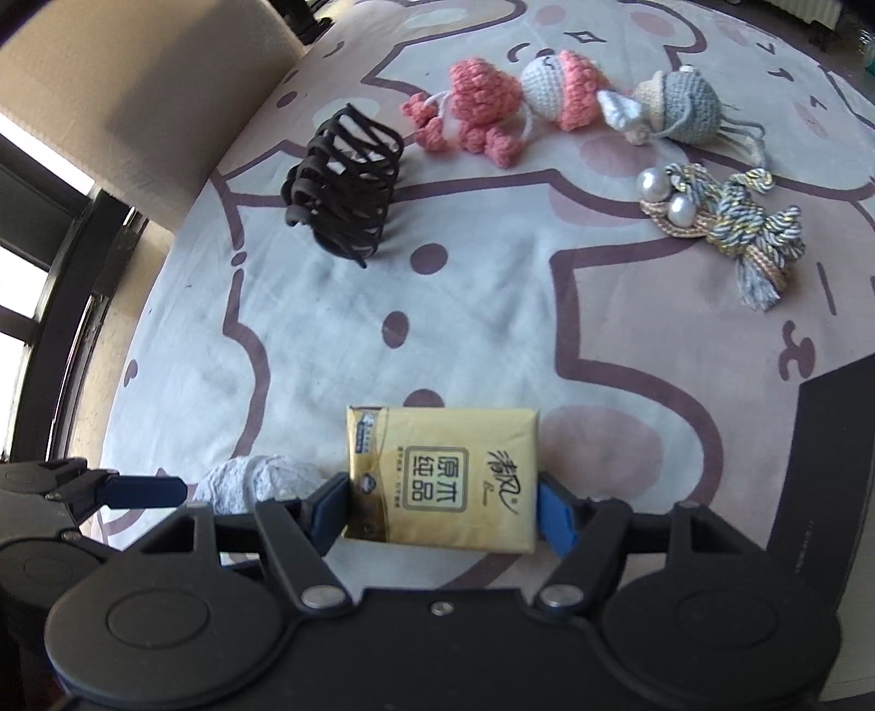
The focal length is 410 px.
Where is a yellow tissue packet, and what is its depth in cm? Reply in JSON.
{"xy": [442, 477], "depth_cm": 12.5}
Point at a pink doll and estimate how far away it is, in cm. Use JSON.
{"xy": [557, 89], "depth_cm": 18.3}
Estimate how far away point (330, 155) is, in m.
0.18
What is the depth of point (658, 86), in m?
0.17
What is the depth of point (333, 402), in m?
0.20
